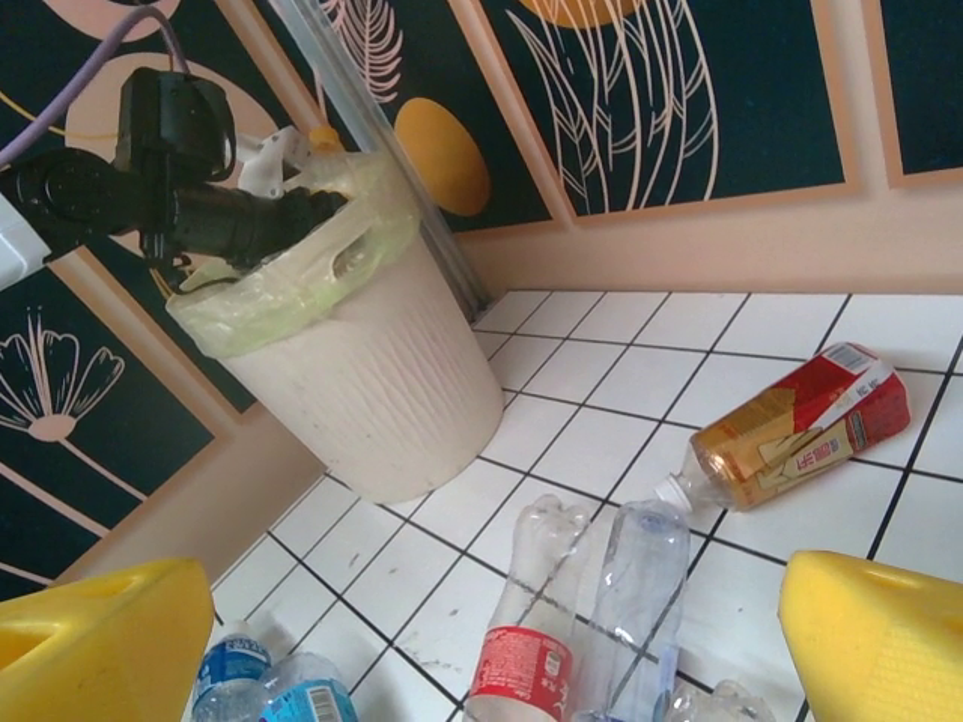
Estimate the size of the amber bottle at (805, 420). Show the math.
Real span ≈ 16.3 cm
Endpoints: (681, 485), (895, 373)
Apparent span = √((895 − 681)² + (485 − 373)²) = 242 px
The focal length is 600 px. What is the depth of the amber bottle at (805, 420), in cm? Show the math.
Depth = focal length × real span ÷ apparent span = 600 × 16.3 ÷ 242 = 40.4 cm
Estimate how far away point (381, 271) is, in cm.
52.3
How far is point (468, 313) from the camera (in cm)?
97.7
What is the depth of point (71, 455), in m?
0.674
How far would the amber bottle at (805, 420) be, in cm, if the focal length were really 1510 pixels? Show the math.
Depth = focal length × real span ÷ apparent span = 1510 × 16.3 ÷ 242 = 101.7 cm
